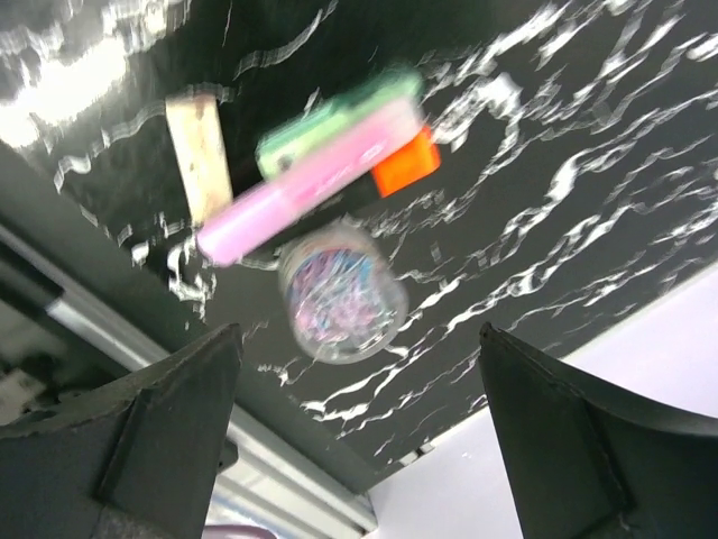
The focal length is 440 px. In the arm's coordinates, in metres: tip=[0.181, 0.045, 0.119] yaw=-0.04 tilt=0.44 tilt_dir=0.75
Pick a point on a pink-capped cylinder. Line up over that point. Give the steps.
Pink-capped cylinder: at (273, 204)
Spot straight below the gripper: (296, 210)
Gap right in the image ≈ -0.015 m
Gap up in the image ≈ 0.015 m
Image right, in the arm's axes = (cos(yaw), sin(yaw)) = (cos(-0.04), sin(-0.04)) = (0.999, -0.040)
Image up, in the arm's axes = (-sin(yaw), cos(yaw)) = (0.040, 0.999)
Move = gap right * image right + gap up * image up = -0.015 * (0.999, -0.040) + 0.015 * (0.040, 0.999) = (-0.014, 0.016) m
Target = tip + move = (0.181, 0.045) + (-0.014, 0.016) = (0.167, 0.061) m
Length of the move = sqrt((-0.014)^2 + 0.016^2) = 0.021 m
Lined up before the move (within 0.02 m)? 0.021 >= 0.02, so no
